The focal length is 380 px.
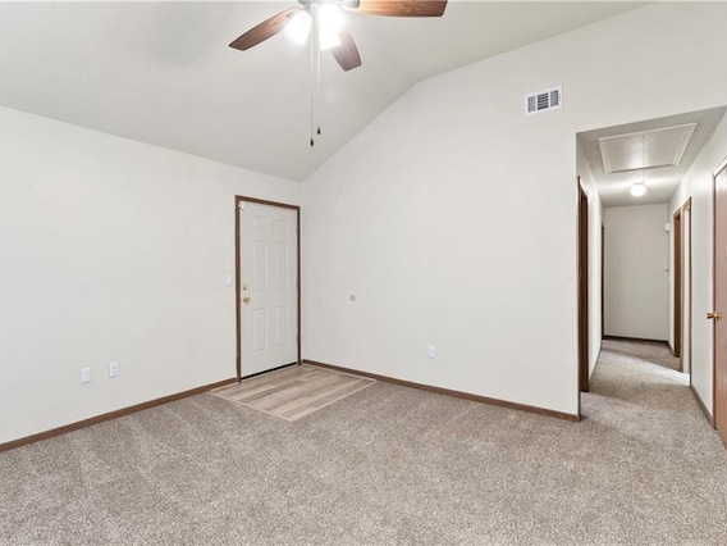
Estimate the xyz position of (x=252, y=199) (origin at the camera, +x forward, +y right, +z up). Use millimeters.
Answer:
(4407, -1294, 853)

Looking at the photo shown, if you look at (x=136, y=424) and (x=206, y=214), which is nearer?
(x=136, y=424)

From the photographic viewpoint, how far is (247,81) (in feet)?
10.6

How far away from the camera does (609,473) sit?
243cm

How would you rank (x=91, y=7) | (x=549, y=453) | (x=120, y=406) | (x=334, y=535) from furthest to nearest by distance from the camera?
(x=120, y=406), (x=549, y=453), (x=91, y=7), (x=334, y=535)

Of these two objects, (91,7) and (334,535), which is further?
(91,7)

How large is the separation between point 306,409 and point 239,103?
283cm

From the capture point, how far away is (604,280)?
723 centimetres

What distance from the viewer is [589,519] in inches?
78.1

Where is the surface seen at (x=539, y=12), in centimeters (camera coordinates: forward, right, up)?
(296, 131, 196)

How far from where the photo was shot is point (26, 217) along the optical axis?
106 inches

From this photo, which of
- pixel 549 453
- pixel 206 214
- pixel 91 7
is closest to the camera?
pixel 91 7

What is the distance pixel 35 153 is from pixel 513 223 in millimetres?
3883

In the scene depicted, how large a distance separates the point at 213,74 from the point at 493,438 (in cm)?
354

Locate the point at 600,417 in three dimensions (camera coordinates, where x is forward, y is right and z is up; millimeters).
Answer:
(3337, 1987, -1212)

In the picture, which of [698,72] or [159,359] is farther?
[159,359]

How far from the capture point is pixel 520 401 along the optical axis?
137 inches

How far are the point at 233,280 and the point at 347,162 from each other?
1.92 meters

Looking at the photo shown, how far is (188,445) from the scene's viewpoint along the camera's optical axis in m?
2.72

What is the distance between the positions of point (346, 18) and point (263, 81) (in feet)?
2.84

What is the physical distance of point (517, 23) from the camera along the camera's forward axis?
3.09 meters

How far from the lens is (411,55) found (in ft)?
11.6

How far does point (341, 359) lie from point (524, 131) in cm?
312
